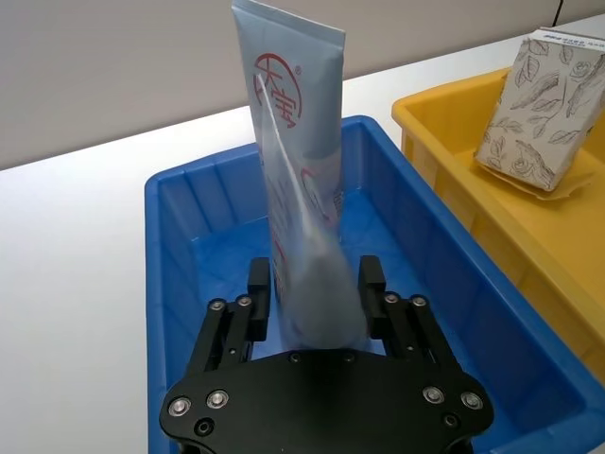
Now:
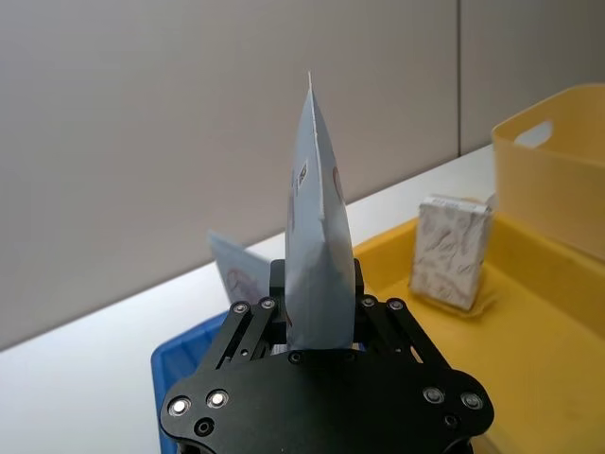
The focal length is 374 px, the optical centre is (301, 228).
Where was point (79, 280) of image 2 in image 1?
[71, 97]
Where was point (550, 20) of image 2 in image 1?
out of view
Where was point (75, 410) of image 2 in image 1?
[60, 239]
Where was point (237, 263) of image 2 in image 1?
[272, 40]
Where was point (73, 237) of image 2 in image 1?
[60, 34]
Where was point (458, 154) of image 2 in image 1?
[552, 26]
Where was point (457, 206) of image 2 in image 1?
[581, 44]
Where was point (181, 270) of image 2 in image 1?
[194, 109]
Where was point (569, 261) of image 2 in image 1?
out of view
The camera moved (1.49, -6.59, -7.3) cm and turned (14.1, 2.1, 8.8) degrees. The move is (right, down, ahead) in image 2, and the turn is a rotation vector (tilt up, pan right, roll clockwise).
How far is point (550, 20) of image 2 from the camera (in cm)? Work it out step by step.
Match in image 1: out of view, so can't triangulate
Depth by eye ≈ 60.9 cm
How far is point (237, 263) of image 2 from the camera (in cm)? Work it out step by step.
Match in image 1: (272, 40)
Lens distortion: small
Corrected for the turn = (272, 40) rotated by (-14.1, -2.1, -8.8) degrees = (242, 151)
Shift in y = 151 - 263 = -112 px
Pixels from centre = 151 - 228 = -77 px
Depth = (focal length × move down - pixels from centre × move ahead) / shift = (374 × (-6.59) - (-77) × (-7.3)) / (-112) = (-2464.66 - 562.1) / (-112) = -3026.76 / (-112) = 27.0 cm
